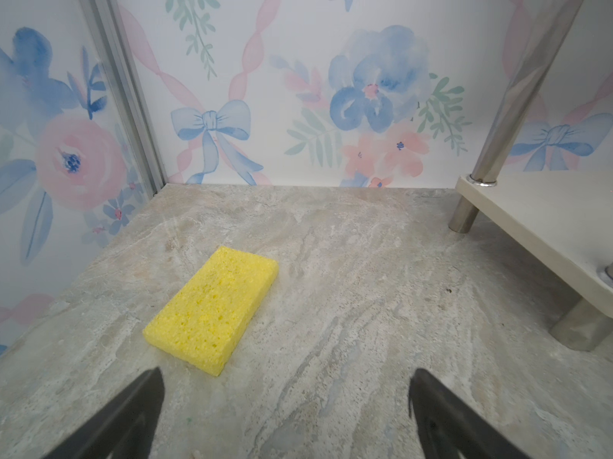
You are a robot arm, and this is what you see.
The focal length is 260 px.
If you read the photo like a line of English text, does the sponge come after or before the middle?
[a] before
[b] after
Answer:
a
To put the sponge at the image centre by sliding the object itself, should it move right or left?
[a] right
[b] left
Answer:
a
